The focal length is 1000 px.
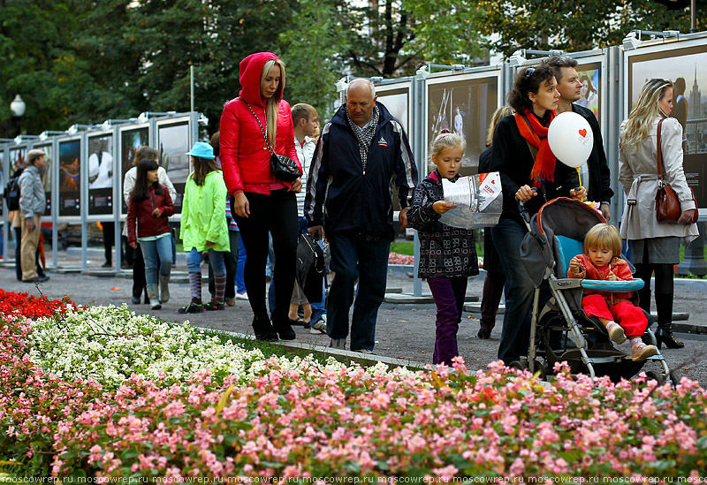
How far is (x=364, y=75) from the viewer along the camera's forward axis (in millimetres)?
36625

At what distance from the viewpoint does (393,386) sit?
4062mm

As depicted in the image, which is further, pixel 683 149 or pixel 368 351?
pixel 683 149

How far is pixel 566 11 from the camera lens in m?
27.6

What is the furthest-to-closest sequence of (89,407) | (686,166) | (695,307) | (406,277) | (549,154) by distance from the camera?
(406,277), (695,307), (686,166), (549,154), (89,407)

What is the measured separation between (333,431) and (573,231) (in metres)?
2.91

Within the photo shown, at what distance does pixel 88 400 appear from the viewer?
5.13 meters

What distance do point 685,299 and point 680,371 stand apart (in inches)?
264

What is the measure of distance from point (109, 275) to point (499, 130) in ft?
42.3

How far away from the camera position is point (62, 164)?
799 inches

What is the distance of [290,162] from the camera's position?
24.0 ft

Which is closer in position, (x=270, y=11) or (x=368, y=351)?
(x=368, y=351)

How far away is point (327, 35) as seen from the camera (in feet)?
84.0

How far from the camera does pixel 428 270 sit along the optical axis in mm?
6395

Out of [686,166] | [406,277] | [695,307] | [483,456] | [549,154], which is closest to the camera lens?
[483,456]

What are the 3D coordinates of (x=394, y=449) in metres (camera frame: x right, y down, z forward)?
(0.13, 0.66, 3.19)

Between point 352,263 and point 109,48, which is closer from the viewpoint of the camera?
point 352,263

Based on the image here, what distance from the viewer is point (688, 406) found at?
358 centimetres

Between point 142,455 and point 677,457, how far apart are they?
5.85 ft

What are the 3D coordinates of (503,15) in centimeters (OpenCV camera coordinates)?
(449, -681, 2994)

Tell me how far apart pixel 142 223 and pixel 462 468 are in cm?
891

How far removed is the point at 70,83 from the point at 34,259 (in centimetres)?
2233

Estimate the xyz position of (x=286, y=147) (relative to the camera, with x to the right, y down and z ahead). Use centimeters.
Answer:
(-51, -72, 763)
